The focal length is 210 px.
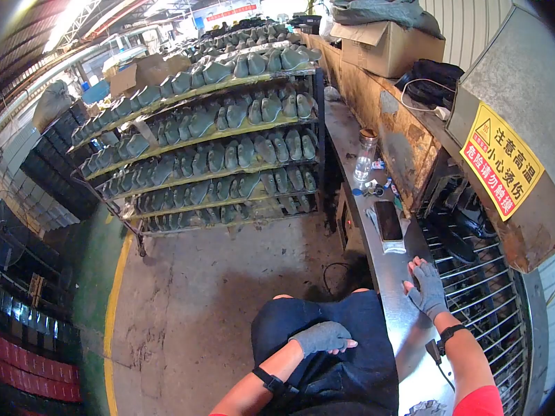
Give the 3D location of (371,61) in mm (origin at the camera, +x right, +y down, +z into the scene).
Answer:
(374, -585, 641)

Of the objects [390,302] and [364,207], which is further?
[364,207]

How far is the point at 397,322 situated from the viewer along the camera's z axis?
45.7cm

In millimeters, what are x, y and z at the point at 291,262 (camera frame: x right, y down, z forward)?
(87, 343, 1327)

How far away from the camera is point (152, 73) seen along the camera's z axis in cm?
90.1

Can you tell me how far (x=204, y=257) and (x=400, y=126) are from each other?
4.549 feet

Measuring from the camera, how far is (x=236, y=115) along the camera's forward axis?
34.64 inches

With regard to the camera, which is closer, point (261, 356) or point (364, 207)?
point (261, 356)

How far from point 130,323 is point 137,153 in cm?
120.1

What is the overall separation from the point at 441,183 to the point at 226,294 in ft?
4.13

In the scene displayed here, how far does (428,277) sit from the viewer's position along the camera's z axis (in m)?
0.47

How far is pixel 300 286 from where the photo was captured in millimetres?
1217

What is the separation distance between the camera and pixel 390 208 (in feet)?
2.83

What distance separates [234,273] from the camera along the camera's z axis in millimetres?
1324

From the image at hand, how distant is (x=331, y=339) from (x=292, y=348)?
0.10 metres

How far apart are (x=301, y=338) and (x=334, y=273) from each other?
2.880ft

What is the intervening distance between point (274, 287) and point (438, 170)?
3.490 ft

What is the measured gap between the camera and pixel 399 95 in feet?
1.89

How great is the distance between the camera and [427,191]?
1.842 feet

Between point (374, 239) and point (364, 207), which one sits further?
point (364, 207)

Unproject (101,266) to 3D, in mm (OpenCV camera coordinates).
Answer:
(-1571, 512, 1369)
